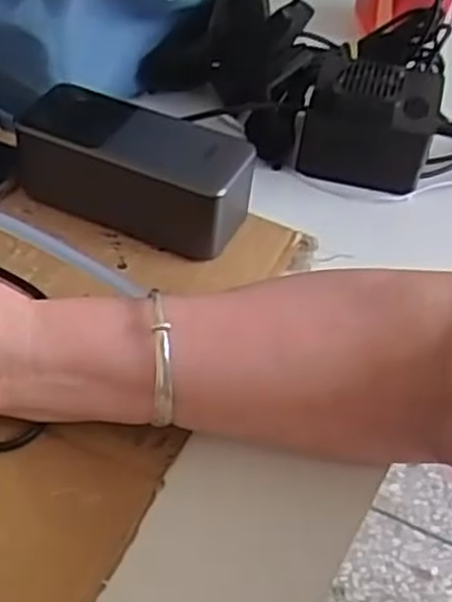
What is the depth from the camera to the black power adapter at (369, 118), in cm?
46.9
